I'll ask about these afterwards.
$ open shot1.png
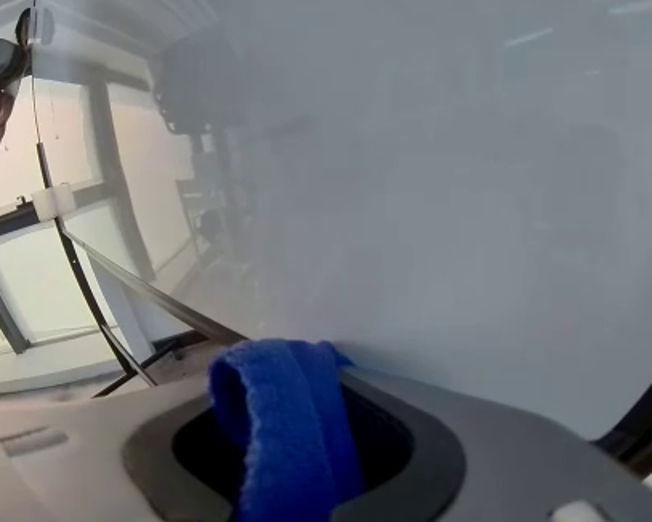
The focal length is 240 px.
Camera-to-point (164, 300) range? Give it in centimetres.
20.1
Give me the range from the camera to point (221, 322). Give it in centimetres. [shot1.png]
16.0
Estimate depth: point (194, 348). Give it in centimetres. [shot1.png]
116.6
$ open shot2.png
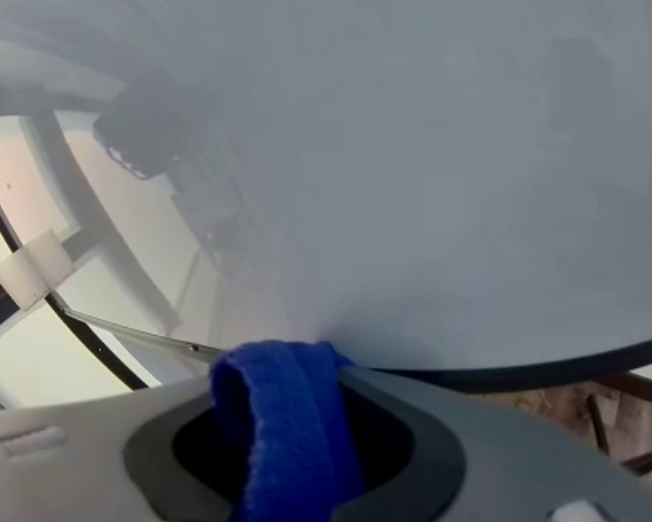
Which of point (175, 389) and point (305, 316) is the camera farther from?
point (305, 316)
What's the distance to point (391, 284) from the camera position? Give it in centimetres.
8.7
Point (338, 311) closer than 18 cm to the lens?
Yes.
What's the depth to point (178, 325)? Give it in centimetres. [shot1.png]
115.3
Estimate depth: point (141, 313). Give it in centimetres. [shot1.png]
105.3
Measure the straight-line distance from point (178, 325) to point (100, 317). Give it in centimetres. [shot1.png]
42.2
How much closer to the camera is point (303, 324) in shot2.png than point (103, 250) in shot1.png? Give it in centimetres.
17.1
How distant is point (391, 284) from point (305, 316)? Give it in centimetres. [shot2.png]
4.1
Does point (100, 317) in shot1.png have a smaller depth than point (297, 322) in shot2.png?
No.
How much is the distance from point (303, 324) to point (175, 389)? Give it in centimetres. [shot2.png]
5.9
